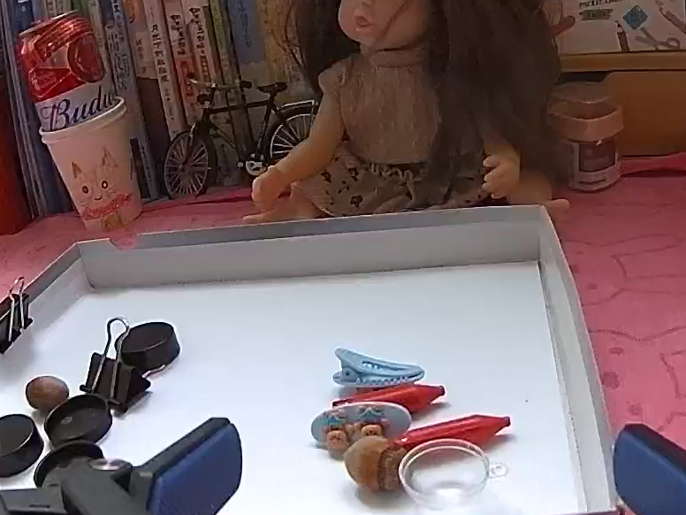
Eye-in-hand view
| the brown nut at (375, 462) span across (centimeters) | 2.0 |
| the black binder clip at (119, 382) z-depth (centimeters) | 28.1 |
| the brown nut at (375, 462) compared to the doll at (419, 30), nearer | brown nut |
